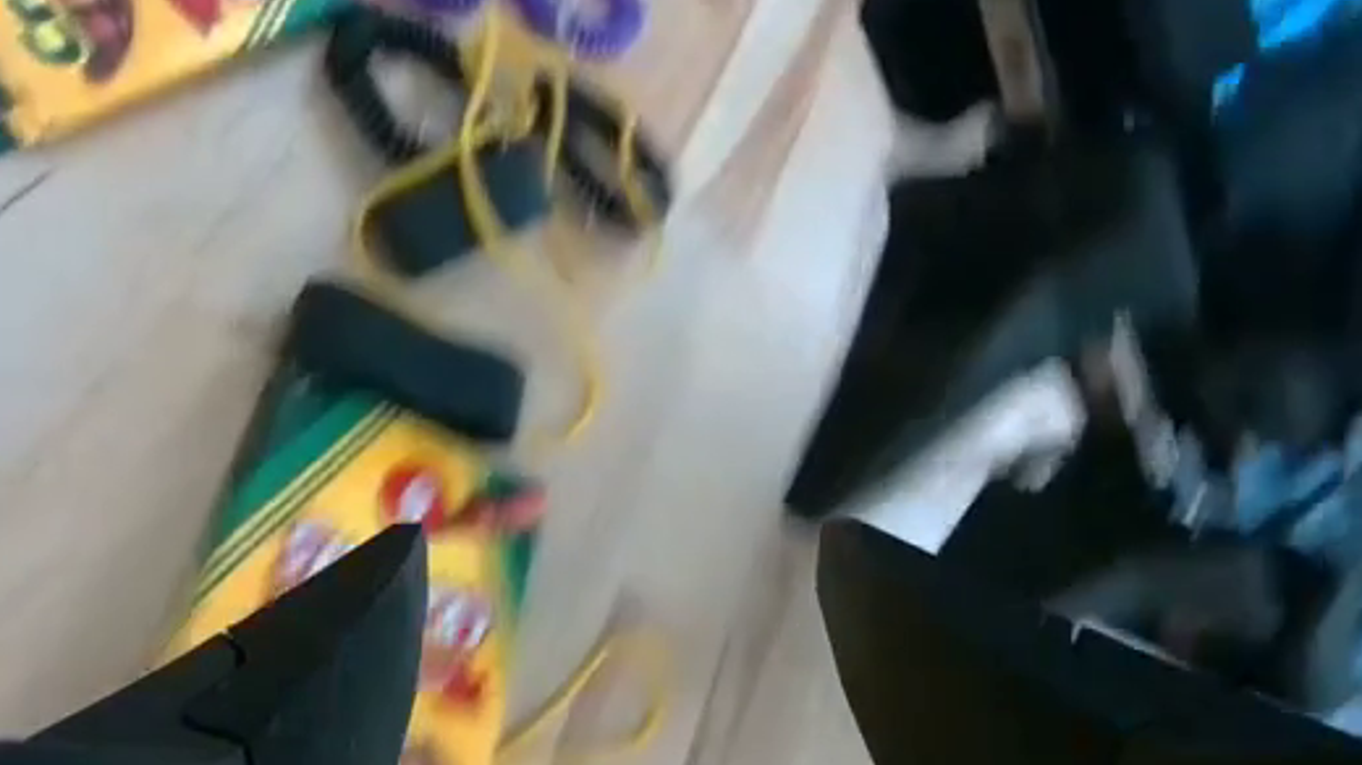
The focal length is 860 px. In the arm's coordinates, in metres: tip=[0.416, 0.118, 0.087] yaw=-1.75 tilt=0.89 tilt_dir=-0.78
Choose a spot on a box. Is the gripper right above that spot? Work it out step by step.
Box: at (344, 504)
Where the gripper would land: (352, 635)
Error right in the picture ≈ -0.010 m
Error up in the picture ≈ 0.025 m
Picture right, in the arm's axes = (cos(yaw), sin(yaw)) = (cos(-1.75), sin(-1.75)) = (-0.178, -0.984)
Picture up, in the arm's axes = (-sin(yaw), cos(yaw)) = (0.984, -0.178)
Move = error right × picture right + error up × picture up = -0.010 × (-0.178, -0.984) + 0.025 × (0.984, -0.178) = (0.026, 0.005) m
Target = tip + move = (0.416, 0.118) + (0.026, 0.005) = (0.442, 0.123) m
Length of the move = √(0.026² + 0.005²) = 0.026 m
Lined up (within 0.02 m)? 0.026 ≥ 0.02, so no
